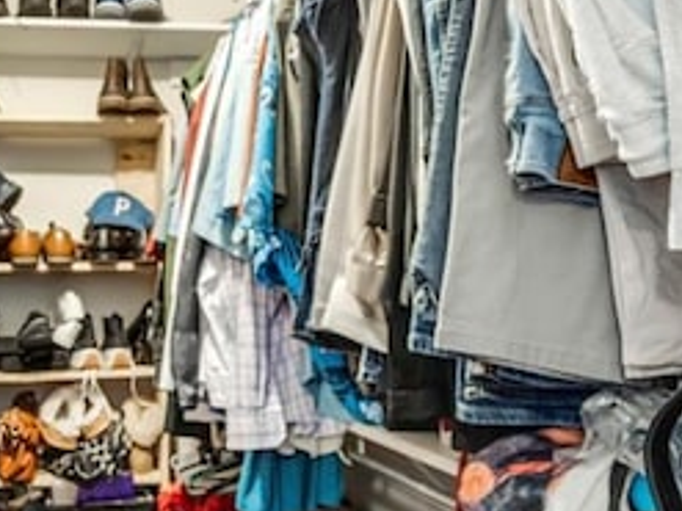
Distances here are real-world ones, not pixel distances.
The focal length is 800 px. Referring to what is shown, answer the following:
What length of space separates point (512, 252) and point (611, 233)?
8cm

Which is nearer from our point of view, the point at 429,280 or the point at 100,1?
the point at 429,280

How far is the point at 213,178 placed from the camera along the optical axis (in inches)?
61.5

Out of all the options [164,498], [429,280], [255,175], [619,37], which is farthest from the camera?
[164,498]

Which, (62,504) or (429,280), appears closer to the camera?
(429,280)

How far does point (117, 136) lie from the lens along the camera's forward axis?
2.64 m

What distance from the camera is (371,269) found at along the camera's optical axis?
1.02m

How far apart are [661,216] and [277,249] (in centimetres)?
66

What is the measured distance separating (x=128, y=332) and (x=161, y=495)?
54 centimetres

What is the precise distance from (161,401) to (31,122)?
972 millimetres

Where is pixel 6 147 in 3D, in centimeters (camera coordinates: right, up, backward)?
(-112, 37, -256)

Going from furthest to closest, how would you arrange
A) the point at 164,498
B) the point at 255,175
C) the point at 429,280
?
1. the point at 164,498
2. the point at 255,175
3. the point at 429,280

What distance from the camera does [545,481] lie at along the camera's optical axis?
1007 mm

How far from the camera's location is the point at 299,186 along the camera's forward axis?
4.38ft

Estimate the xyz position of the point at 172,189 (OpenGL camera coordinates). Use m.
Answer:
(-0.45, 0.17, -2.08)

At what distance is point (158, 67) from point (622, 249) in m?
2.22

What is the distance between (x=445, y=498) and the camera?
1.61 meters

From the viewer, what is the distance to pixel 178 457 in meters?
2.20

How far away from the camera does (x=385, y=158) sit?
1.06 m

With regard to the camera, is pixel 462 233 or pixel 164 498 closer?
pixel 462 233

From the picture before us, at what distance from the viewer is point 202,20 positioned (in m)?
2.79

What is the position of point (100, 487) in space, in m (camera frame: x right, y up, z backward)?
(-0.75, -0.73, -2.36)

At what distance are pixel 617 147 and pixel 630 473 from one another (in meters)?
0.36
